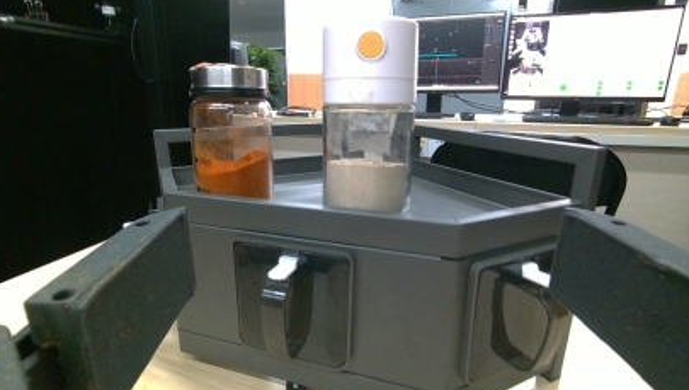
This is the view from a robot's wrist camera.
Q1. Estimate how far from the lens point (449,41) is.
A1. Around 1.77 m.

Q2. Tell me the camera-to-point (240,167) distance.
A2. Around 0.28 m.

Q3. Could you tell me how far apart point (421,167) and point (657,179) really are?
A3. Best guess: 1.43 m.

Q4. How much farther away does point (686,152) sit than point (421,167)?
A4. By about 0.90 m.

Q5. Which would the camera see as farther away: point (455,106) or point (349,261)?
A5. I'd go with point (455,106).

